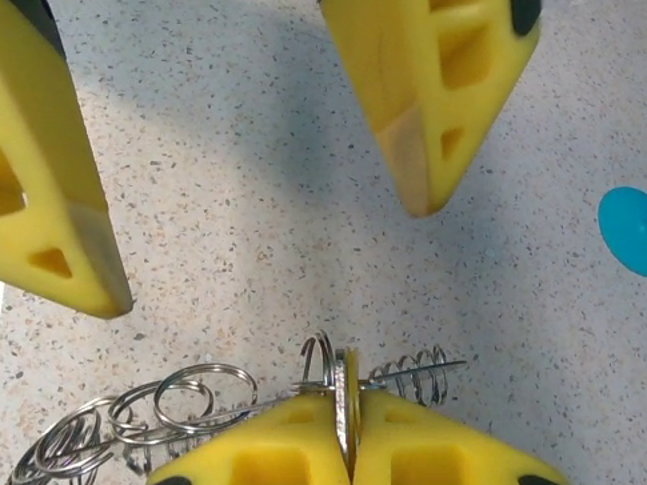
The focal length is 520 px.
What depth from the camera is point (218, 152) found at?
0.318m

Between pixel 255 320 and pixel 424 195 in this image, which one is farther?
pixel 255 320

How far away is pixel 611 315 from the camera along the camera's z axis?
1.164ft

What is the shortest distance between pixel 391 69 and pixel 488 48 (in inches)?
0.71

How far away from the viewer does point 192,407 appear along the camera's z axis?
26.3 cm

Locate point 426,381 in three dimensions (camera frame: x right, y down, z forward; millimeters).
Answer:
(59, 80, 301)

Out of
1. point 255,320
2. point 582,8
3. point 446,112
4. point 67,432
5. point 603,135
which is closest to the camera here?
point 446,112

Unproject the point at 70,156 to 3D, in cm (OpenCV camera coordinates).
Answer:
(-4.6, -1.6, 9.5)

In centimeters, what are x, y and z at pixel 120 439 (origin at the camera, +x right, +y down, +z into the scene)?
(-9.3, 9.1, 24.7)

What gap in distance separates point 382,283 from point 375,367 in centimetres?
5.0

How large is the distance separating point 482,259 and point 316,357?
0.432ft

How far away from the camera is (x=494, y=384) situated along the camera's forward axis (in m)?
0.312

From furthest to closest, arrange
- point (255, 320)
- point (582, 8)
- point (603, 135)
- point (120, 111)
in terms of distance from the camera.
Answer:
point (582, 8) > point (603, 135) > point (120, 111) > point (255, 320)

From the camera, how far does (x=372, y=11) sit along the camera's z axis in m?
0.097

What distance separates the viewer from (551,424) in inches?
12.31

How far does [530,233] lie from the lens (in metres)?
0.361

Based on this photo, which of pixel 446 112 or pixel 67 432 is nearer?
pixel 446 112

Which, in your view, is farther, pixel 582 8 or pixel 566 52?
pixel 582 8

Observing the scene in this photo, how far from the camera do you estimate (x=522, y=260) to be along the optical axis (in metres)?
0.351

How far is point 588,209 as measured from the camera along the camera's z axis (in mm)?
385

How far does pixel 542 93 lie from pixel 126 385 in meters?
0.372

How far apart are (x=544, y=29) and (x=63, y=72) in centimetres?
44.7
